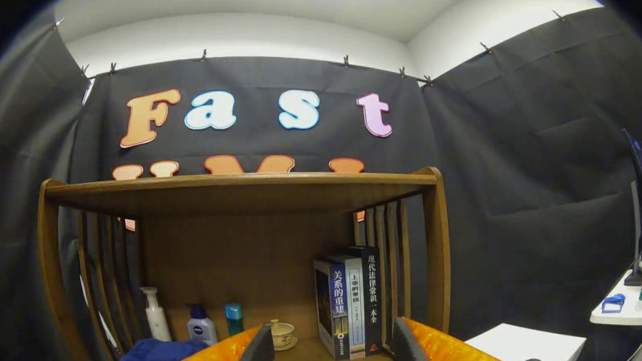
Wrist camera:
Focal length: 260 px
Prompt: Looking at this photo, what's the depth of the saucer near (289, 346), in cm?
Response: 47 cm

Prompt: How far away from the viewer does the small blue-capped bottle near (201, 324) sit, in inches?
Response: 17 in

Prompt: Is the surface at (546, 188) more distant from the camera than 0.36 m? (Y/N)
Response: Y

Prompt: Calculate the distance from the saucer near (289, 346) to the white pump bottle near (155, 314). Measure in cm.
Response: 32 cm

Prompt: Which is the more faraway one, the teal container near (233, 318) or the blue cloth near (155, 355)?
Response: the teal container

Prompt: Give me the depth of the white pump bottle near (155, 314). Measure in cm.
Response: 42 cm

